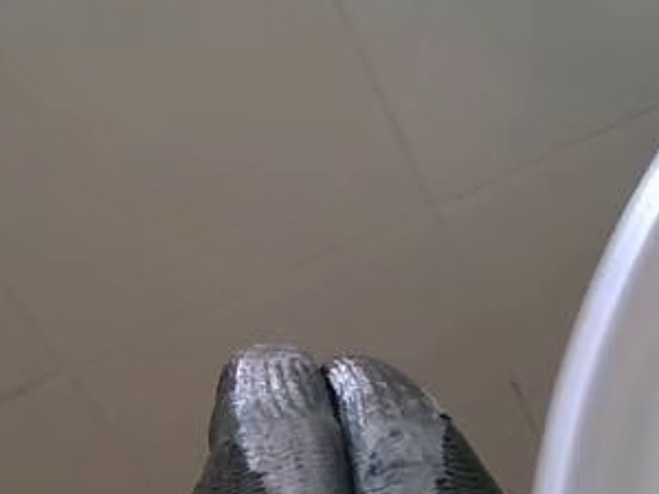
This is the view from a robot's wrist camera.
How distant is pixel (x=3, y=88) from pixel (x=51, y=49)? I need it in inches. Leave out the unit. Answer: 1.1
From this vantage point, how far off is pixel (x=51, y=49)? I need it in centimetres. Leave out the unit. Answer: 36.6
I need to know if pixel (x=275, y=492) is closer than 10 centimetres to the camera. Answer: Yes.
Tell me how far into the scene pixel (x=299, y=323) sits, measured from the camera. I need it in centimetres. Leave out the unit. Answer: 42.8
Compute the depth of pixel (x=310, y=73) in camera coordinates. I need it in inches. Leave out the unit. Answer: 14.6
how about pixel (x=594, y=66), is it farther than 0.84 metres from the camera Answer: No.
